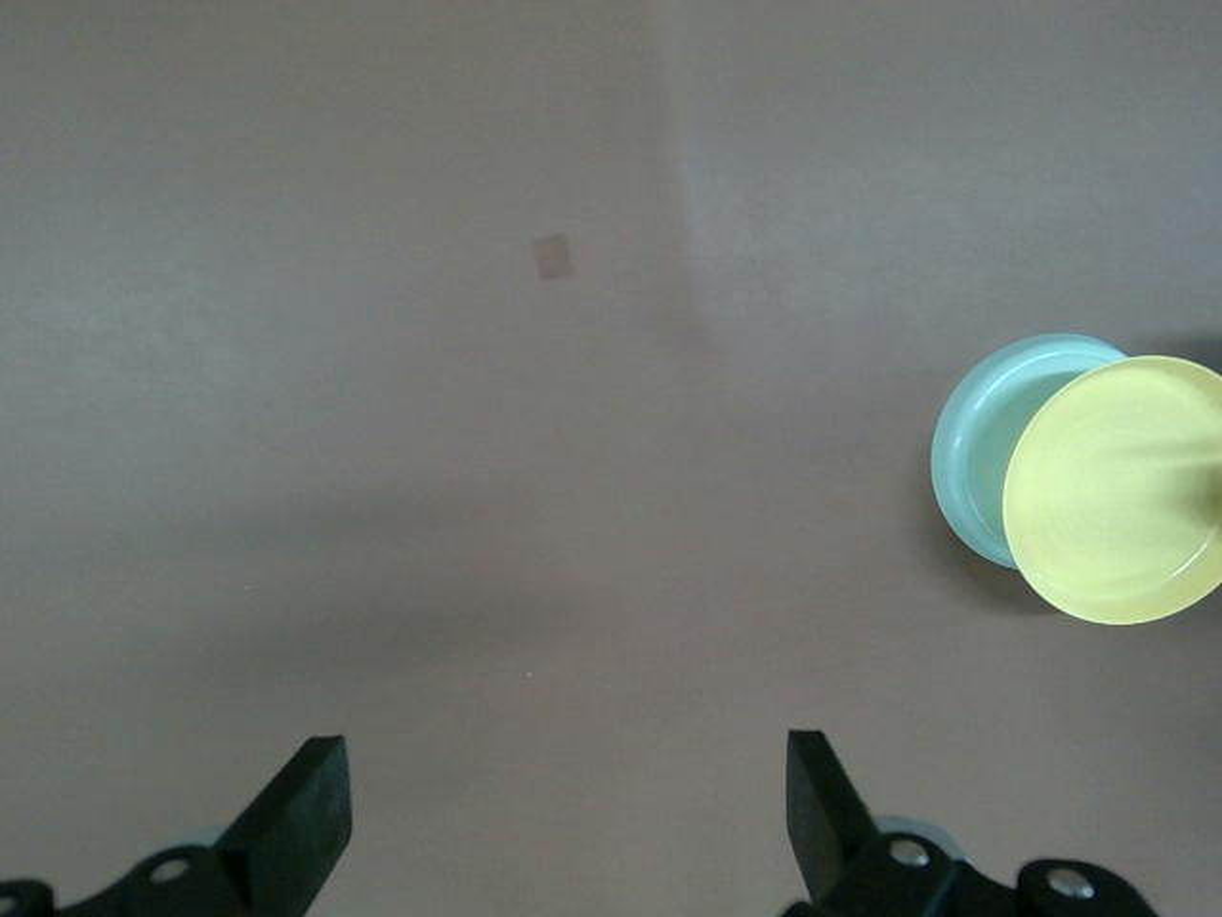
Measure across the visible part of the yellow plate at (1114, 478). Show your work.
Real size ≈ 15.7 cm
Opposite edges: (1112, 365), (1112, 623)
Size in the image = 623 − 365 = 258 px
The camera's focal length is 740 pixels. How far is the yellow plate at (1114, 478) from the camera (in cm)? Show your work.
Depth = focal length × real size ÷ size in the image = 740 × 15.7 ÷ 258 = 45.0 cm
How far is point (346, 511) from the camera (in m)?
0.566
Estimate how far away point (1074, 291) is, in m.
0.542
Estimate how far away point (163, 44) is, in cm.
51.4
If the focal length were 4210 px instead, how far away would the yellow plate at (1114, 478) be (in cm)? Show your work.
Depth = focal length × real size ÷ size in the image = 4210 × 15.7 ÷ 258 = 256.2 cm
